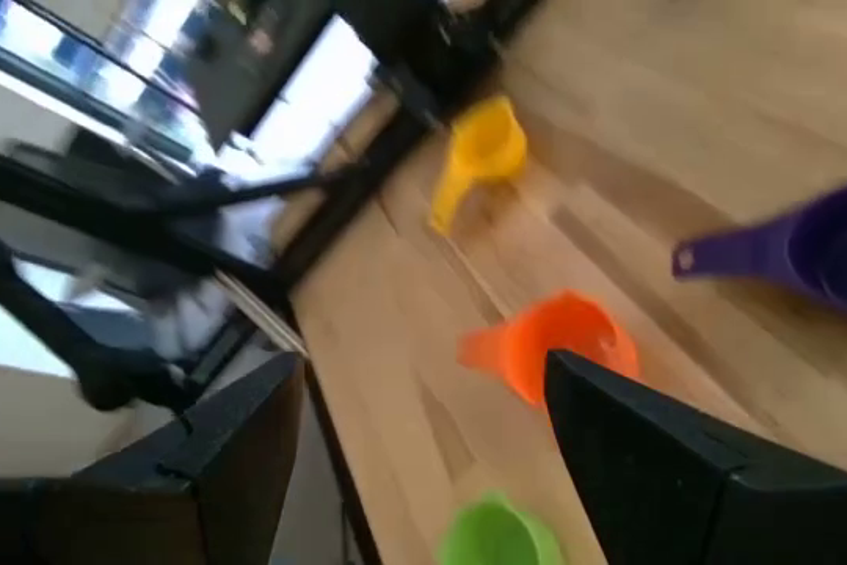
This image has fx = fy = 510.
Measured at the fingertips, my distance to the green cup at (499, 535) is 34 centimeters.
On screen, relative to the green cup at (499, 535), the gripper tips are higher.
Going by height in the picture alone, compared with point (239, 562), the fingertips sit higher.
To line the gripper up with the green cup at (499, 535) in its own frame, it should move 8 centimeters right and 26 centimeters down.
